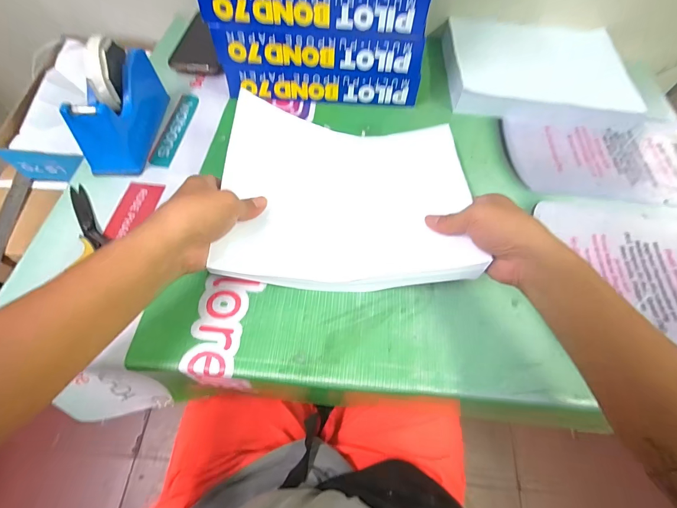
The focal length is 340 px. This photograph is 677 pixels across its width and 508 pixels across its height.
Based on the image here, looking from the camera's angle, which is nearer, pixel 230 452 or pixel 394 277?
pixel 394 277

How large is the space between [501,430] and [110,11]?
1.338 meters

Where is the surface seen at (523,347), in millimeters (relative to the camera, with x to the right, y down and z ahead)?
(189, 96, 348)

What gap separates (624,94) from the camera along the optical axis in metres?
0.497

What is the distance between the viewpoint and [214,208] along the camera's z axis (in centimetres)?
28.3

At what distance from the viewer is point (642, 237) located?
422mm

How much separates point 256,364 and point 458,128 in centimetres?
42.3

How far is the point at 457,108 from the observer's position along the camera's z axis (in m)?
0.515

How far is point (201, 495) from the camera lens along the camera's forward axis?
0.396 meters

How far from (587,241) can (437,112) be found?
0.271 meters

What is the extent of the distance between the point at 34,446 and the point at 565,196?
124.7cm

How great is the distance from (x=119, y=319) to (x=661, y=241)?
0.594 m

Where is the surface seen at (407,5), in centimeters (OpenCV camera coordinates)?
(8.1, -29.0, 39.7)

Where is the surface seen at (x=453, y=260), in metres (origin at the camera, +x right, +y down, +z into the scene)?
(0.114, 0.007, 0.337)

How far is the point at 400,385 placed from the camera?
1.046 feet

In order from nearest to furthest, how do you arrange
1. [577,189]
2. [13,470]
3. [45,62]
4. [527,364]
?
[527,364] < [577,189] < [45,62] < [13,470]

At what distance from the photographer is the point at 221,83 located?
1.706 ft

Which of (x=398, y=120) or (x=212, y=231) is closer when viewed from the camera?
(x=212, y=231)

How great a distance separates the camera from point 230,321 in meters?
0.338

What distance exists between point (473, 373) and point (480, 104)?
1.341ft

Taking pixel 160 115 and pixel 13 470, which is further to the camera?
pixel 13 470

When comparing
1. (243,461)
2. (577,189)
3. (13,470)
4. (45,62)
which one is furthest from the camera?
(13,470)

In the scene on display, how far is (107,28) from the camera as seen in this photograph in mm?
622
